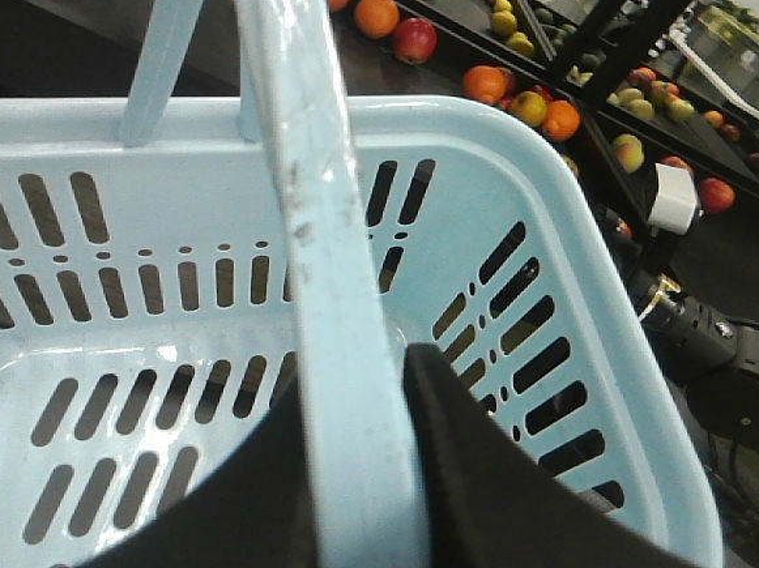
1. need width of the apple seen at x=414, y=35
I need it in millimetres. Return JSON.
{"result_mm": 97}
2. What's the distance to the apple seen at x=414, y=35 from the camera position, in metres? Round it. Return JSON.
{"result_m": 1.40}
